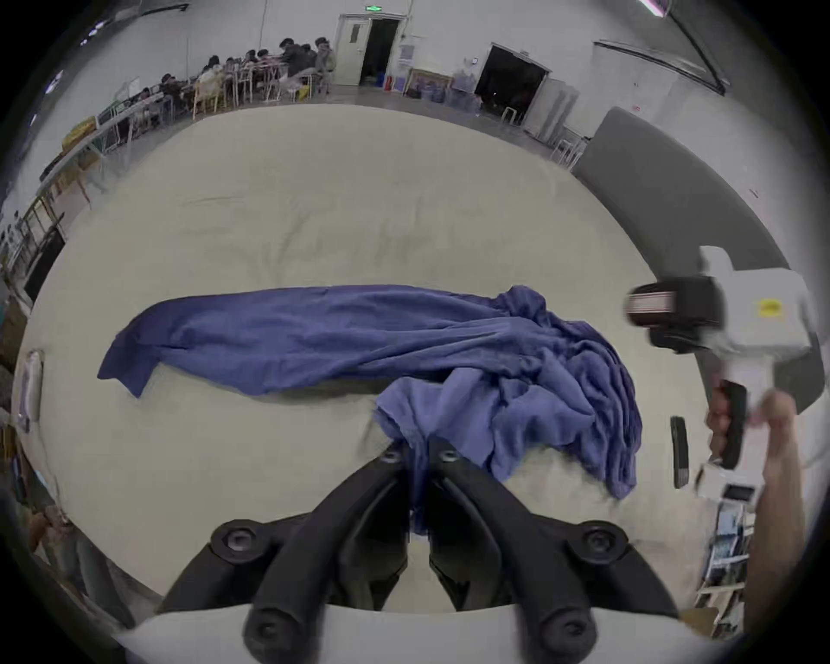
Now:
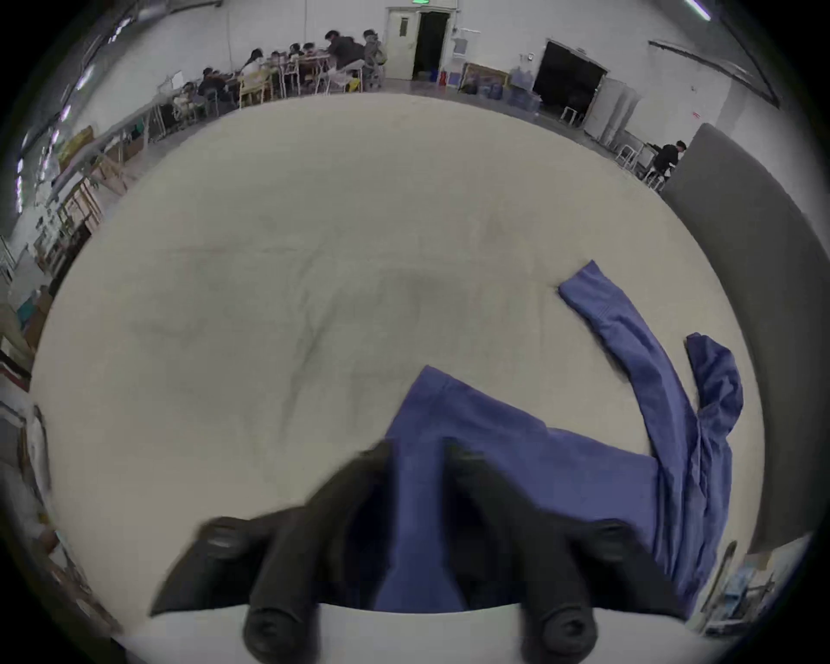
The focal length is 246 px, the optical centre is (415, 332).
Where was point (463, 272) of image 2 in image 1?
[376, 200]
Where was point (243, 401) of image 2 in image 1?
[260, 251]
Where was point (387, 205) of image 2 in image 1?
[336, 175]
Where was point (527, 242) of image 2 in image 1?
[417, 189]
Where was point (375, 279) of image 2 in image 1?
[330, 203]
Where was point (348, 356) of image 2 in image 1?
[318, 229]
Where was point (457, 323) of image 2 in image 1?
[372, 217]
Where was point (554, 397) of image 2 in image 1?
[426, 245]
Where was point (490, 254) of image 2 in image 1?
[393, 194]
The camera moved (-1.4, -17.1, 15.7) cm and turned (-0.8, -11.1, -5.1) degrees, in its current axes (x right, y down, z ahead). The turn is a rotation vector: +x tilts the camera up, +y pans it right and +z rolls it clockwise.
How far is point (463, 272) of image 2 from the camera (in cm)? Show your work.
In image 1: (376, 200)
Lens distortion: too large to triangulate
Estimated depth ≈ 20.7 cm
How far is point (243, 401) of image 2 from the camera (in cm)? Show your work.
In image 1: (260, 251)
Lens distortion: too large to triangulate
Estimated depth ≈ 14.0 cm
